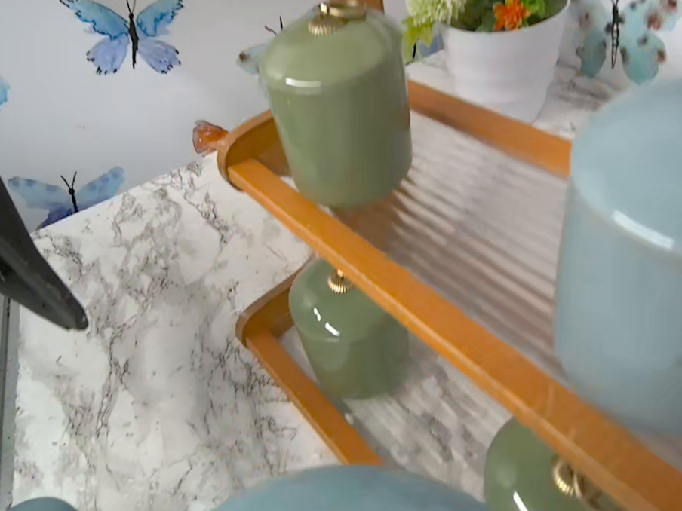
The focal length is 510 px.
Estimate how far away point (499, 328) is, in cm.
21.9
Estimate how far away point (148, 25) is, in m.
0.622
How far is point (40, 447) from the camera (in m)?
0.412
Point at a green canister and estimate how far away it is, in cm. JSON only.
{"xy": [330, 65], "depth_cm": 23.3}
